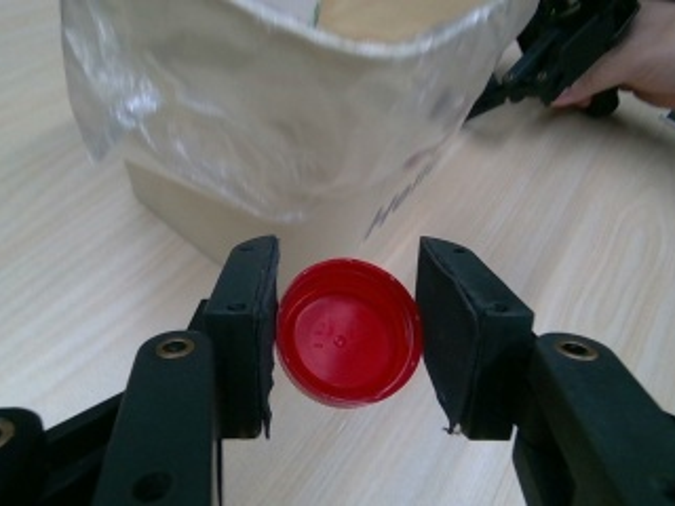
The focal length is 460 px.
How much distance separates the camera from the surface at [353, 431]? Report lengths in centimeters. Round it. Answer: Approximately 20 cm.
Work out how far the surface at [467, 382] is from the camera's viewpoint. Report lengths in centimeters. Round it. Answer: Looks like 8 cm.
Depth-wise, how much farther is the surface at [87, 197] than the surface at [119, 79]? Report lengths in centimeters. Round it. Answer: by 10 cm
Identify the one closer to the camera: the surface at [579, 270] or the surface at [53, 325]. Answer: The surface at [53, 325], I think.
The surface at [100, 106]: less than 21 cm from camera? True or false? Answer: True.
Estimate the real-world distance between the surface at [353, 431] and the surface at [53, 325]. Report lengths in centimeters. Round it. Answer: It comes to 14 cm.
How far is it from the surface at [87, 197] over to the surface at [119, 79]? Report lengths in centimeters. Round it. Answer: Somewhere around 13 cm.
